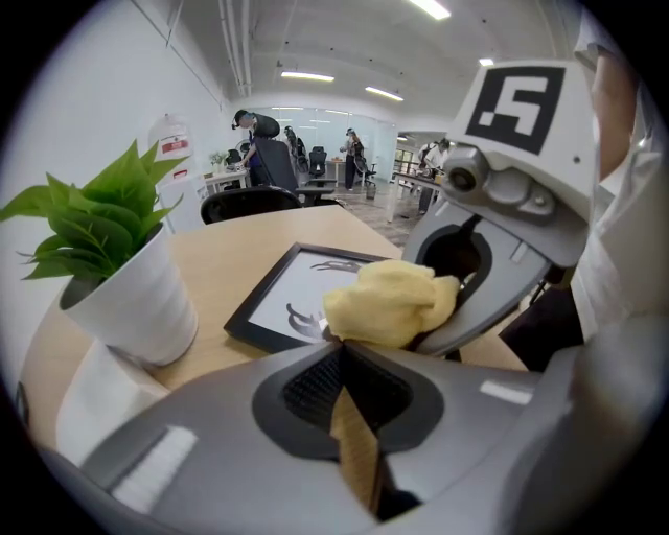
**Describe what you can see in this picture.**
In a bright office, a gripper with a black-and-white marker holds a yellow cloth over a black picture frame on a wooden table, beside a green plant in a white pot, with people and office chairs in the background.

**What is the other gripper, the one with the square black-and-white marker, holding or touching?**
A bunched yellow cloth

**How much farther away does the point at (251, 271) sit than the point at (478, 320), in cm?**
~12.5 cm

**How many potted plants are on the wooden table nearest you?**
One

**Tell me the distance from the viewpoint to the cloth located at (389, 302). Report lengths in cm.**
~8.2 cm

